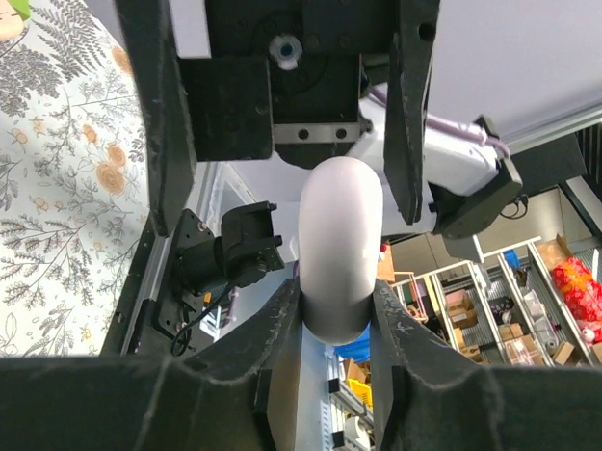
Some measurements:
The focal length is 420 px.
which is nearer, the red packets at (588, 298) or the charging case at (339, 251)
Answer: The charging case.
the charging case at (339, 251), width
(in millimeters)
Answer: Probably around 23mm.
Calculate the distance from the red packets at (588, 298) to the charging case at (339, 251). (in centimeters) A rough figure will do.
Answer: I get 416cm.
